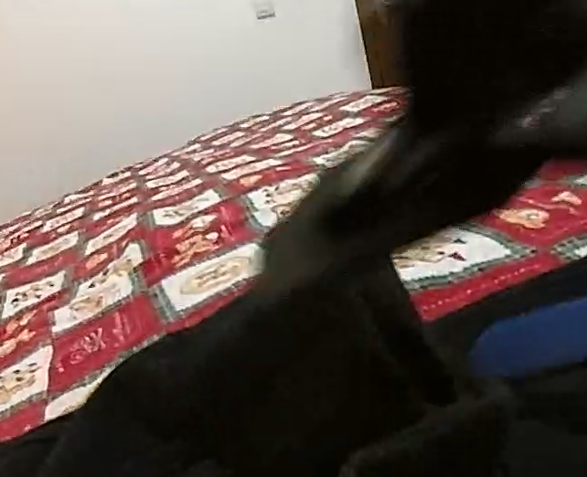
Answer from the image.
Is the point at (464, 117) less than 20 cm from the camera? Yes
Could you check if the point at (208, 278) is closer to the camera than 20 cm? No
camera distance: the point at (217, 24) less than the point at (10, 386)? No
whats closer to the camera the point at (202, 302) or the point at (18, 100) The point at (202, 302)
